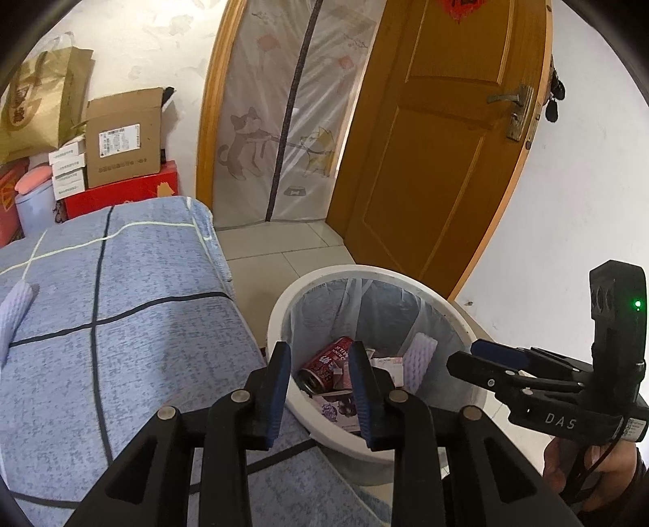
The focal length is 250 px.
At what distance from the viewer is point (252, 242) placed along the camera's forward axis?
126.8cm

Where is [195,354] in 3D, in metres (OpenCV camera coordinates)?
(-0.101, 0.056, 0.176)

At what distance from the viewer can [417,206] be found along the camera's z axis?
83.7cm

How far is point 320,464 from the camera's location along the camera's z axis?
13.9 centimetres

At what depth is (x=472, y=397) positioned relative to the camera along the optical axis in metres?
0.201

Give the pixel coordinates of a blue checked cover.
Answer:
(101, 292)

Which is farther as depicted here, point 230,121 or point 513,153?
point 230,121

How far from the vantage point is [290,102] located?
3.249 ft

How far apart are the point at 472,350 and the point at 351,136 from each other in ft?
4.486

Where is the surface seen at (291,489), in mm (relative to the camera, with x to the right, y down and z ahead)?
(-19, 129, 116)

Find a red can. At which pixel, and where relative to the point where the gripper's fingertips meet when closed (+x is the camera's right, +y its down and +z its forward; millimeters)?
[324, 363], offset (4, 66, 176)

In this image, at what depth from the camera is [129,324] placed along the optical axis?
174 mm

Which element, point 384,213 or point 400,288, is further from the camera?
point 384,213

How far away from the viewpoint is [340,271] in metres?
0.312

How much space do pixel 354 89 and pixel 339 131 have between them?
279mm

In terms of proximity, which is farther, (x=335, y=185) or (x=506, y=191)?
(x=335, y=185)

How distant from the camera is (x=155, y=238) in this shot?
0.274m

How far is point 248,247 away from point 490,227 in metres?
1.067

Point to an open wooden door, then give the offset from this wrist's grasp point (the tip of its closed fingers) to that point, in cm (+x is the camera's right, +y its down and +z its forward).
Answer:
[438,154], offset (40.0, -47.7, 57.1)

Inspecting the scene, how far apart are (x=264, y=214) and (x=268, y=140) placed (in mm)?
438

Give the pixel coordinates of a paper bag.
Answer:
(41, 106)
